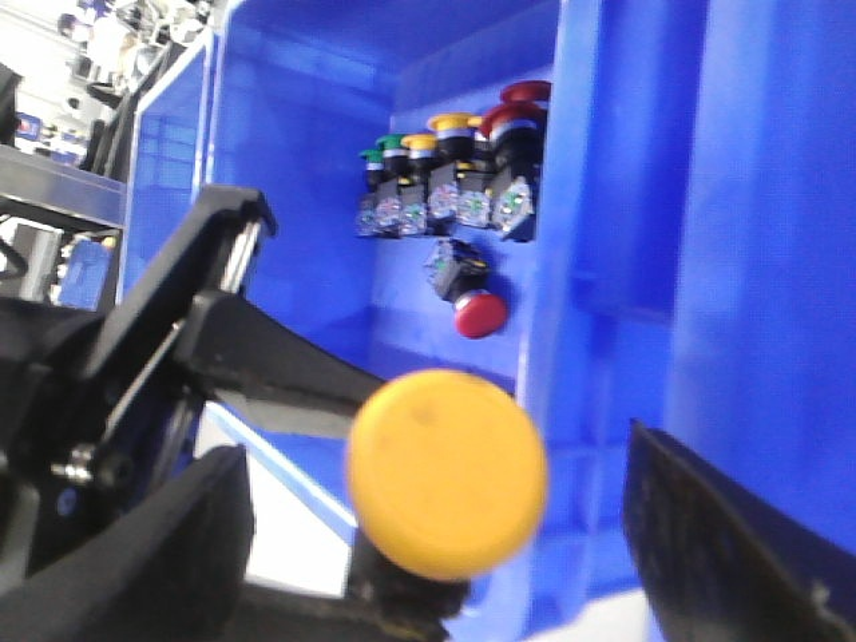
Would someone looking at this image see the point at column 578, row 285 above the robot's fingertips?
yes
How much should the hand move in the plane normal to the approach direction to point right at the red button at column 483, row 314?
right by 35mm and down by 91mm
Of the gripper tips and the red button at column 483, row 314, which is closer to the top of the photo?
the red button at column 483, row 314
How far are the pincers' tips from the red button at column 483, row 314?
331mm
